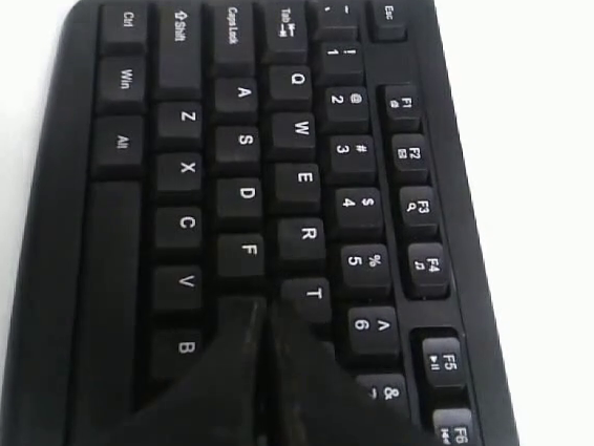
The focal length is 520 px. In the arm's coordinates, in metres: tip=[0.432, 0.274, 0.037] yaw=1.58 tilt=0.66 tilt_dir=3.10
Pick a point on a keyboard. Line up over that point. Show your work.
Keyboard: pixel (245, 146)
Where the gripper would land: (256, 368)
Offset right in the image ≈ -0.004 m
Offset up in the image ≈ 0.070 m
Image right, in the arm's axes = (cos(yaw), sin(yaw)) = (cos(1.58), sin(1.58)) = (-0.009, 1.000)
Image up, in the arm's axes = (-sin(yaw), cos(yaw)) = (-1.000, -0.009)
Move = offset right × image right + offset up × image up = -0.004 × (-0.009, 1.000) + 0.070 × (-1.000, -0.009) = (-0.070, -0.005) m
Target = tip + move = (0.432, 0.274) + (-0.070, -0.005) = (0.362, 0.269) m
Distance to move = √((-0.070)² + (-0.005)²) = 0.070 m
Lined up to begin with (within 0.02 m)? 0.070 ≥ 0.02, so no
